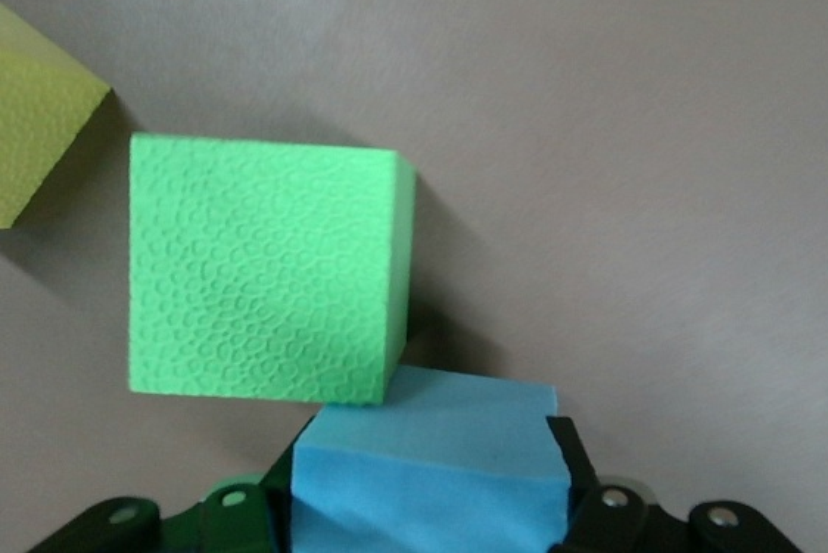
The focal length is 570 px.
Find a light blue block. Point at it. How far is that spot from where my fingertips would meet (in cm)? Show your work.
Where the fingertips would meet: at (440, 468), depth ≈ 16.4 cm
Light blue block: at (429, 503), depth ≈ 11.4 cm
Ahead = object depth - fingertip depth = 11.4 - 16.4 = -5.0 cm
Right of the fingertips ≈ 0.1 cm
Down from the fingertips ≈ -1.2 cm
Straight-line distance = √(ahead² + right² + down²) = √((-5.0)² + 0.1² + (-1.2)²) = 5.1 cm
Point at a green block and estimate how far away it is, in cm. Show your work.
Position in the image: (267, 269)
Edge pixels: (258, 399), (274, 143)
Size in the image = √((274 - 258)² + (399 - 143)²) = 256 px
Physical size ≈ 5.9 cm
Distance = focal length · physical size / size in the image = 570 · 5.9 / 256 = 13.1 cm
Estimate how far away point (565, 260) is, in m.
0.195
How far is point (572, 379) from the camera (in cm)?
19.9
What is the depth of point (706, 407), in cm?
20.1
